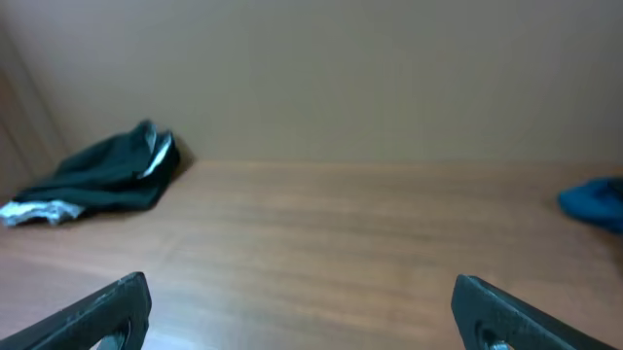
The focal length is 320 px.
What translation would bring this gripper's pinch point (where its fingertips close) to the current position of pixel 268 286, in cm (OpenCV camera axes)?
(-5.1, 10.7, 30.2)

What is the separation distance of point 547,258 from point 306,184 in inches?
15.21

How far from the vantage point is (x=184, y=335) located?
34.9cm

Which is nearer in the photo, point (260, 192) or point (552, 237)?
point (552, 237)

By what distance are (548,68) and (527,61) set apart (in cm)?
3.2

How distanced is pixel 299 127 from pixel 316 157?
7.7 centimetres

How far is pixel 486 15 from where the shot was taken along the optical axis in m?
0.462

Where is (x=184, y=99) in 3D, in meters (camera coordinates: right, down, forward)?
(-0.282, -0.168, 0.714)

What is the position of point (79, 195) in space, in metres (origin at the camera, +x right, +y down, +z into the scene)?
(-0.447, 0.043, 0.610)

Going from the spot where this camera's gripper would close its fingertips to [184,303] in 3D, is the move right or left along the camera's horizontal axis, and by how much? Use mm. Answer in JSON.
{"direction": "left", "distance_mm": 154}

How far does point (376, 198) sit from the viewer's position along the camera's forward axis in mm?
536

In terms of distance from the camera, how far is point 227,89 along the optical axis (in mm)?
665

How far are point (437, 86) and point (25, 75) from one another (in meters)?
1.017

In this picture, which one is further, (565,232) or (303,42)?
(303,42)

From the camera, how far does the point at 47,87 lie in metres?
0.828

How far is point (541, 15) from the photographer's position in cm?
44.2

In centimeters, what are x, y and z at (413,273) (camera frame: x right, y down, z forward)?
(12.7, 12.1, 38.2)

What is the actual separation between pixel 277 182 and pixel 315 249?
226 mm

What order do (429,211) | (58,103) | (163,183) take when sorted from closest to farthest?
(429,211)
(163,183)
(58,103)

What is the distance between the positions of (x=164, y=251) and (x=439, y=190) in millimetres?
459

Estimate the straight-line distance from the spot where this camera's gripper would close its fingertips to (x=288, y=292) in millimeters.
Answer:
309

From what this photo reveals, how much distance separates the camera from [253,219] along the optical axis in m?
0.535

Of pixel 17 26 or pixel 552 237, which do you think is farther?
pixel 17 26

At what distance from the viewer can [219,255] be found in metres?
0.464

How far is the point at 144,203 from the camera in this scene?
61.2 cm

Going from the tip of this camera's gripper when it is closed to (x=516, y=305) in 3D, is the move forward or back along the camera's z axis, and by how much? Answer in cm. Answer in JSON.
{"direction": "back", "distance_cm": 2.4}

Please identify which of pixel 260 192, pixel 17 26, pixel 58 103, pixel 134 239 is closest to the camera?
pixel 134 239
